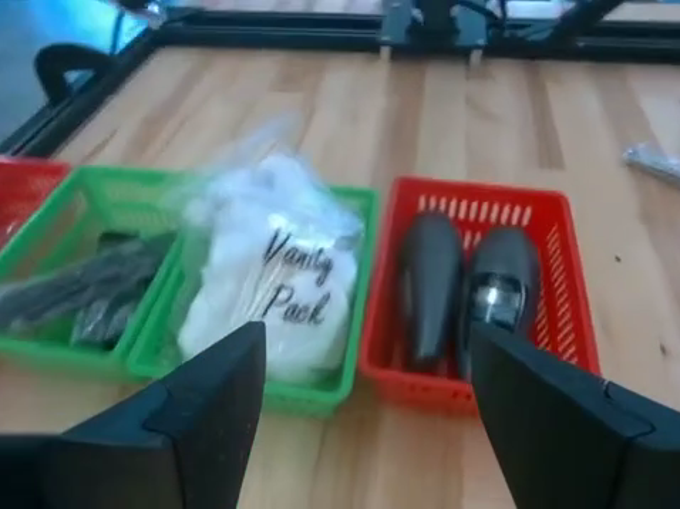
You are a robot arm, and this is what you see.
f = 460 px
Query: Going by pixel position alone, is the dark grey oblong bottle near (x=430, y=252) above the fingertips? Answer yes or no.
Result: Yes.
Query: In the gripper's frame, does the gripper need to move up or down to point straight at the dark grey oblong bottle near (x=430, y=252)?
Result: In the end effector's frame, pointing straight at the dark grey oblong bottle near (x=430, y=252) requires the gripper to move down.
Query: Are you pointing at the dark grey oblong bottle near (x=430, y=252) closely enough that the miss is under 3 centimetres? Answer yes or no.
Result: no
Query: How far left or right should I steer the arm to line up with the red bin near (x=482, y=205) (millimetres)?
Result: The arm's lateral step to align the jaws with the red bin near (x=482, y=205) is 91 millimetres to the right.
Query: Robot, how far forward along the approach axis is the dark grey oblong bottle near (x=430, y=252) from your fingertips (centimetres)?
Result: In the pointing direction, the distance still to close between the jaws and the dark grey oblong bottle near (x=430, y=252) is 17.5 centimetres.
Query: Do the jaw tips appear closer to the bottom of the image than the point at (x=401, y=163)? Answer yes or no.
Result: Yes.
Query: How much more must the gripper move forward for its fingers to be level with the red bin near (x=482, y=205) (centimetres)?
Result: Moving straight along its axis, the tool tip reaches the level of the red bin near (x=482, y=205) after 20.9 centimetres.
